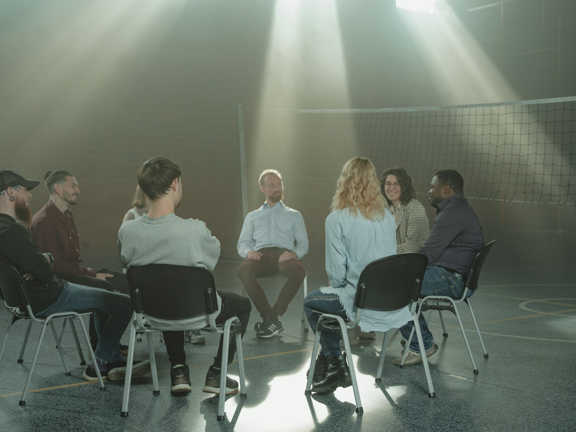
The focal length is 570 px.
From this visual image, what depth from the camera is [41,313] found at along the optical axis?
3086mm

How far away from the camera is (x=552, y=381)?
311 cm

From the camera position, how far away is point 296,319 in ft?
16.1

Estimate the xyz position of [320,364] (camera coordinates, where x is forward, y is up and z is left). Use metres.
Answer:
(3.23, -0.85, -0.18)

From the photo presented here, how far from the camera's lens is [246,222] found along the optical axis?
4811mm

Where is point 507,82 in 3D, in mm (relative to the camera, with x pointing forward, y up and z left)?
(13981, 3328, -5477)

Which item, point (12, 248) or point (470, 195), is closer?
point (12, 248)

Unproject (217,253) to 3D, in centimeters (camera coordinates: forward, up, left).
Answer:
(285, -19, 35)

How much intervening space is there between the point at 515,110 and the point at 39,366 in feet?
43.5

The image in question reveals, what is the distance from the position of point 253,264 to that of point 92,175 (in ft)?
16.5

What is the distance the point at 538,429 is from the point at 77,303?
7.89 feet

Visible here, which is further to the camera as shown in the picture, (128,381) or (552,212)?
(552,212)

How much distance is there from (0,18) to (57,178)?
560 centimetres

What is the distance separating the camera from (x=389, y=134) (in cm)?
1197

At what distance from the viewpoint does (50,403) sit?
2911 millimetres

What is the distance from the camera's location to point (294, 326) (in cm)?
464

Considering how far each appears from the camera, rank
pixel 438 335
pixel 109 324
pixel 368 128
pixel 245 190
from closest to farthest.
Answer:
pixel 109 324
pixel 438 335
pixel 245 190
pixel 368 128

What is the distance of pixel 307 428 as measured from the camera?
255 centimetres

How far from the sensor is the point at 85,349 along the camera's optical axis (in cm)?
401

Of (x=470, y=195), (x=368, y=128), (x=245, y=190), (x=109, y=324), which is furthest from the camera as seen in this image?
(x=470, y=195)

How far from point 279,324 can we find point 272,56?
6971mm

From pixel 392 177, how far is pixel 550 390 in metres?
1.81
